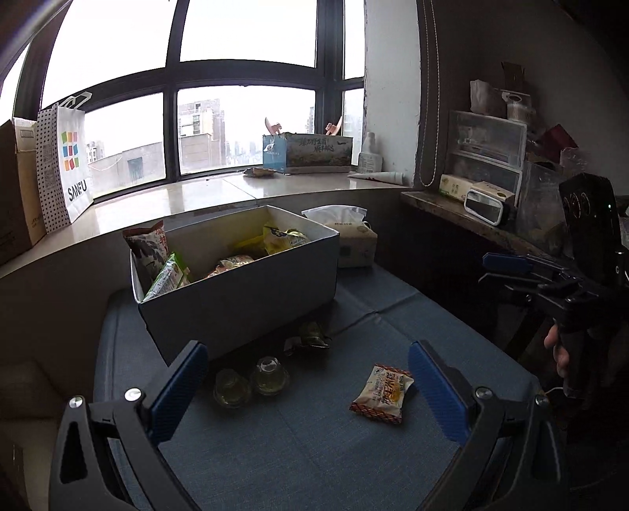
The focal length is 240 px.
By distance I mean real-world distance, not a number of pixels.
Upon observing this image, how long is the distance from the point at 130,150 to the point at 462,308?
1808mm

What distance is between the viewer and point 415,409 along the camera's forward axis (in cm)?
23.1

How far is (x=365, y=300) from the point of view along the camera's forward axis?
0.413 metres

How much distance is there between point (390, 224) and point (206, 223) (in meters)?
0.579

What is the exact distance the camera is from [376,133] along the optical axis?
807mm

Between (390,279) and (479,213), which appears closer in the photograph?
(390,279)

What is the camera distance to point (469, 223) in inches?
20.97

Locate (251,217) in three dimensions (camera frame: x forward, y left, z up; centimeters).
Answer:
(46.9, 11.9, 11.0)

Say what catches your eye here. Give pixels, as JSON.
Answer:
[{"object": "window", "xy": [244, 114]}]

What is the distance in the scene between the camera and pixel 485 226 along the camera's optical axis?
19.39 inches

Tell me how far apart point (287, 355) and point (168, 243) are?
0.926 feet

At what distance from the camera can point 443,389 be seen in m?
0.074

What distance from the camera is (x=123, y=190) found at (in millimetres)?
727

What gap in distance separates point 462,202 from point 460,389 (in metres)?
0.795

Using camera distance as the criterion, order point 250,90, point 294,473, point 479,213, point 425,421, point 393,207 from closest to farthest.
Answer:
point 294,473
point 425,421
point 479,213
point 393,207
point 250,90

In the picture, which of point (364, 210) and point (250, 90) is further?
point (250, 90)

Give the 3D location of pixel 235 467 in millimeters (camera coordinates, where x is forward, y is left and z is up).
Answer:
(170, 73, -190)

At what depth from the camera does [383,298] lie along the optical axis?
41.9 centimetres
